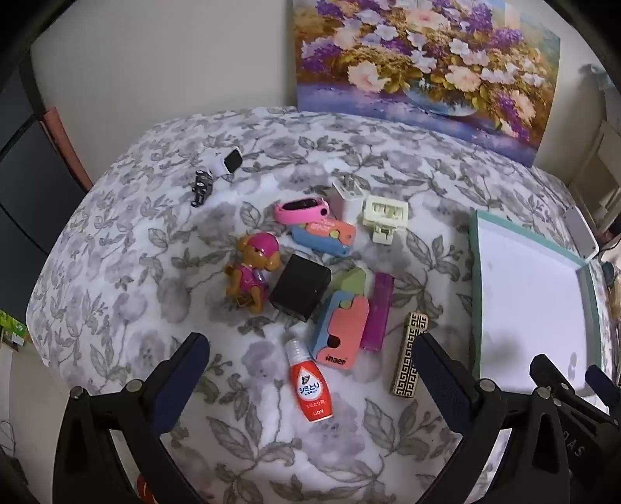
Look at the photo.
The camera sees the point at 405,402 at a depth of 7.0 in.
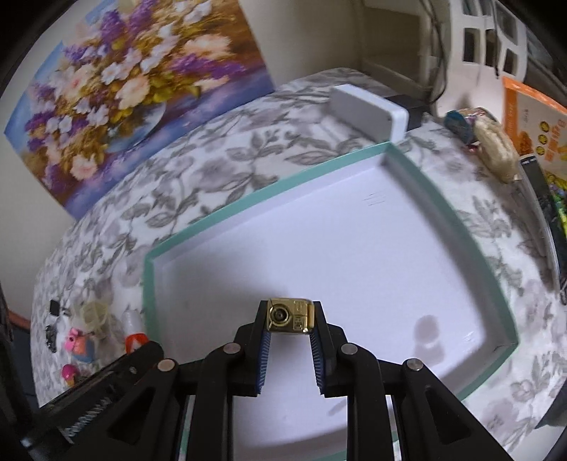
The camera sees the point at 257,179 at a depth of 9.6 in.
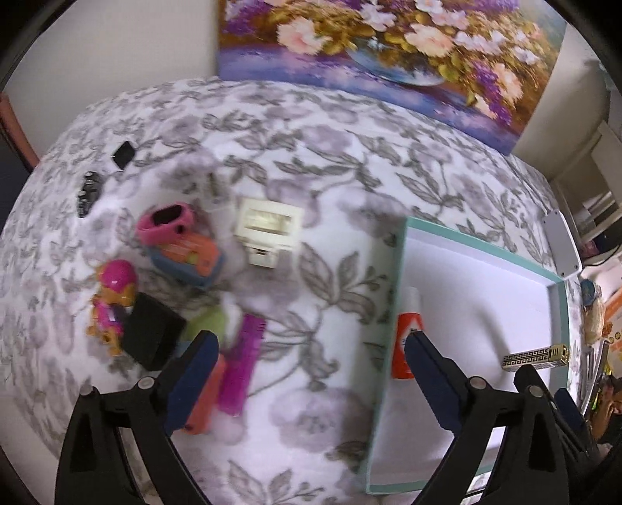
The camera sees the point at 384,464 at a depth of 5.5 in.
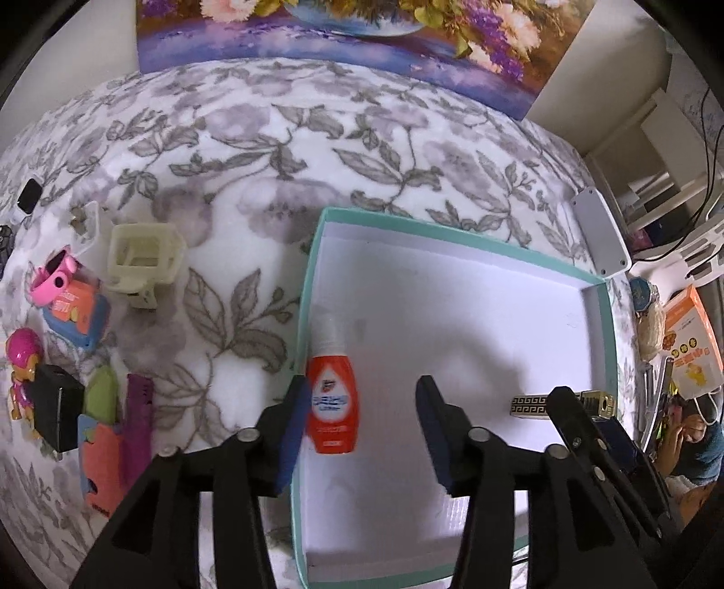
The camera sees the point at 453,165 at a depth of 9.0 in.
